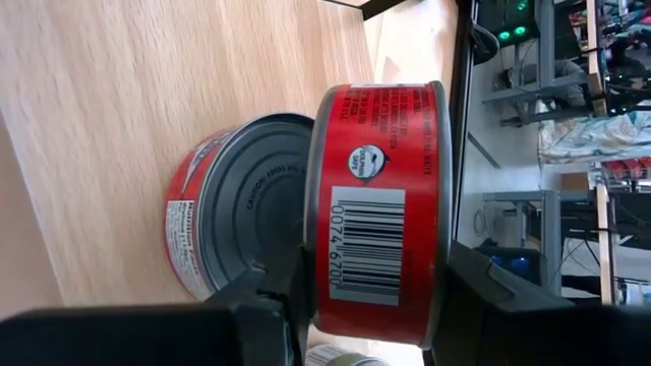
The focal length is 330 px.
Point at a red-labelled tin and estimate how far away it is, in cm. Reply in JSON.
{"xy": [378, 191], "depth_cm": 7.6}
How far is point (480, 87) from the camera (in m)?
2.964
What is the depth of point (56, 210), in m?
0.109
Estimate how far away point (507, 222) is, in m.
2.813
